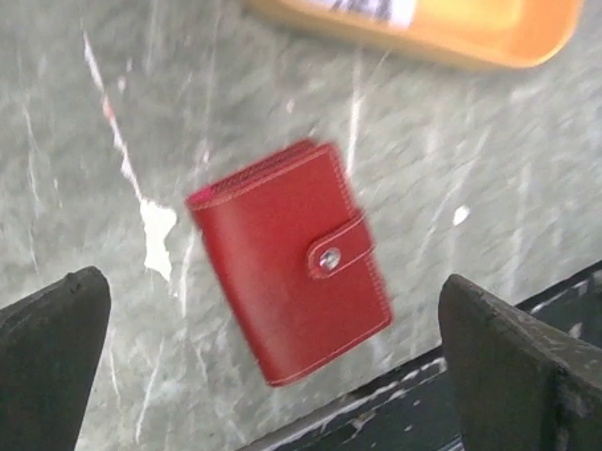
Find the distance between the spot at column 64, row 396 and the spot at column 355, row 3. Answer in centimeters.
21.1
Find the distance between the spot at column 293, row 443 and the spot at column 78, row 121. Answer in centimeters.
20.2
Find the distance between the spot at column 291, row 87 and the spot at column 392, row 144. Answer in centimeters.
6.7
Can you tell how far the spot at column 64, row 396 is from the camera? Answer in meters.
0.121
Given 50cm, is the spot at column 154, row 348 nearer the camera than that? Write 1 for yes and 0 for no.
1
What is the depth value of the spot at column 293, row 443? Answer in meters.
0.316
